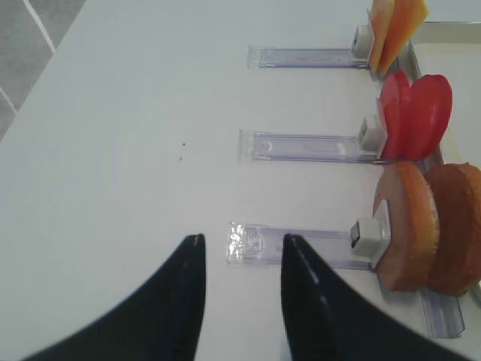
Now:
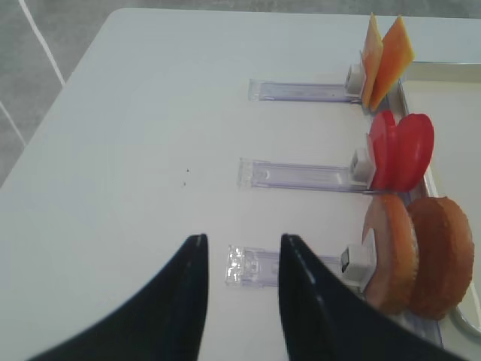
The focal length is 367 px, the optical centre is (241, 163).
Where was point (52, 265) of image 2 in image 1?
[41, 247]
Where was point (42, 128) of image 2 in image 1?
[28, 104]
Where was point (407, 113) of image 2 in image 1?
[420, 75]
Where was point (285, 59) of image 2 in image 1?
[287, 24]
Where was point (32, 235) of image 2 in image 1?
[20, 216]
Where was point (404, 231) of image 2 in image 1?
[423, 200]
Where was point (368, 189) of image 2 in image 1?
[378, 158]
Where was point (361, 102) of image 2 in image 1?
[369, 67]
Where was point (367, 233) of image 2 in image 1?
[379, 205]
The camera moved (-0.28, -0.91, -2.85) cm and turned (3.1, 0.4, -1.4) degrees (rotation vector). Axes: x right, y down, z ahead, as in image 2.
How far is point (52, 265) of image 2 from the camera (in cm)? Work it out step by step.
In image 1: (41, 247)
Lens distortion: small
Without the rotation = (41, 247) rotated by (-3.1, -0.4, 1.4) degrees = (33, 263)
Parallax in x = 33 - 52 = -19 px
Pixels from centre = 33 - 241 = -208 px
Depth = (focal length × move right - pixels from centre × move ahead) / parallax = (367 × (-0.28) - (-208) × (-2.85)) / (-19) = (-102.76 - 592.8) / (-19) = -695.56 / (-19) = 36.6 cm
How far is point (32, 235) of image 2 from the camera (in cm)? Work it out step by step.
In image 1: (20, 216)
Lens distortion: small
Without the rotation = (20, 216) rotated by (-3.1, -0.4, 1.4) degrees = (13, 231)
Parallax in x = 13 - 32 = -19 px
Pixels from centre = 13 - 241 = -228 px
Depth = (focal length × move right - pixels from centre × move ahead) / parallax = (367 × (-0.28) - (-228) × (-2.85)) / (-19) = (-102.76 - 649.8) / (-19) = -752.56 / (-19) = 39.6 cm
